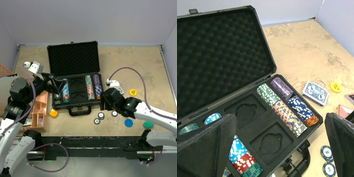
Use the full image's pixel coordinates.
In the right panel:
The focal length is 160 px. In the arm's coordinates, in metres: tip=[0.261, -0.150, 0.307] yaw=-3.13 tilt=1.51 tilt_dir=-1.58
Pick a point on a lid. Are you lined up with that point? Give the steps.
Lid: pixel (197, 55)
Where the gripper would land if lowered straight down: (251, 169)
Gap right in the image ≈ -0.168 m
Gap up in the image ≈ 0.230 m
Image right, in the arm's axes = (cos(yaw), sin(yaw)) = (cos(-3.13), sin(-3.13)) = (-1.000, -0.012)
Image up, in the arm's axes = (-sin(yaw), cos(yaw)) = (0.012, -1.000)
Move = gap right × image right + gap up × image up = -0.168 × (-1.000, -0.012) + 0.230 × (0.012, -1.000) = (0.171, -0.228) m
New position = tip + move = (0.261, -0.150) + (0.171, -0.228) = (0.432, -0.378) m
Distance to move = √(0.171² + (-0.228)²) = 0.285 m
Lined up (within 0.02 m)? 0.285 ≥ 0.02, so no
